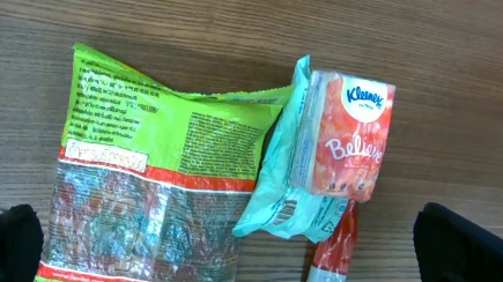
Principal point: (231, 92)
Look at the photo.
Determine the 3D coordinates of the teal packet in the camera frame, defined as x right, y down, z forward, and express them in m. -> (0.037, 0.079, 0.247)
